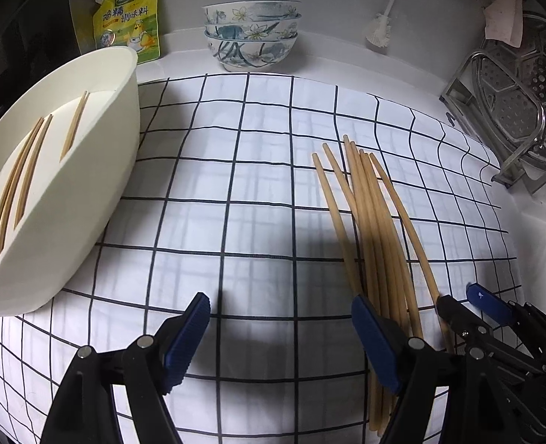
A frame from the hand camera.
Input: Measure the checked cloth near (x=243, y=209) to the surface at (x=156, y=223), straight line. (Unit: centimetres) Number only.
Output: 6.5
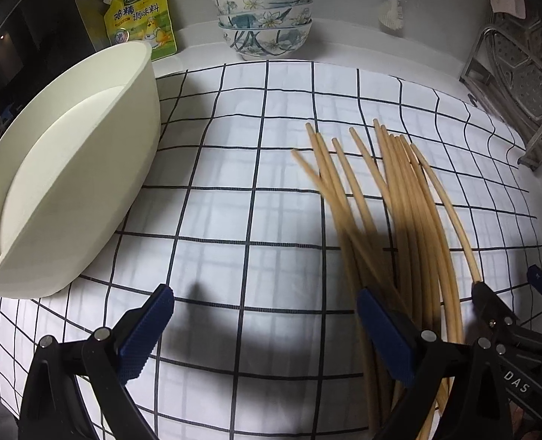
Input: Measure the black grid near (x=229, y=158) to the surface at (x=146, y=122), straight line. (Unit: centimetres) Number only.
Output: 7.0
